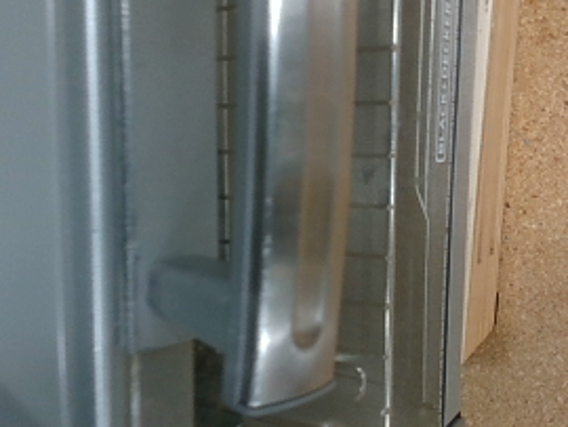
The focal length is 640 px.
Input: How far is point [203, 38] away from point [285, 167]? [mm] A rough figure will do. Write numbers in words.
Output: fifty-seven millimetres
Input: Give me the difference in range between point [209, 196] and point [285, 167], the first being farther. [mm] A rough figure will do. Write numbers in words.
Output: forty-seven millimetres
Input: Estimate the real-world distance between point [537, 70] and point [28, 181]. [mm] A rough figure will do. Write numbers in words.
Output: two hundred sixty-one millimetres
